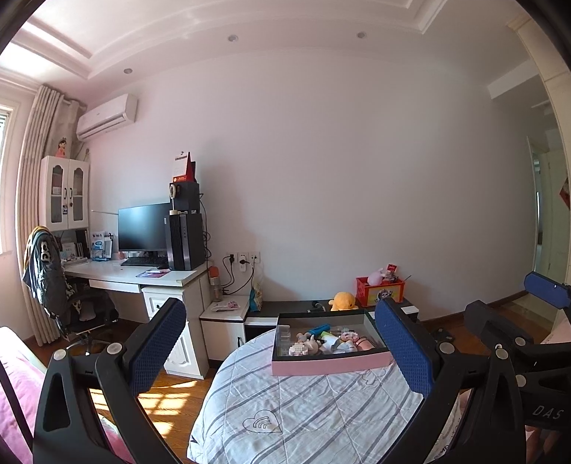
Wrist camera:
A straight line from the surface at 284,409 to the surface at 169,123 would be 83.3 inches long.
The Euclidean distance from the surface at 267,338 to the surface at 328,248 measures 45.1 inches.
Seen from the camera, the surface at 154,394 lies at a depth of 39.2 inches.
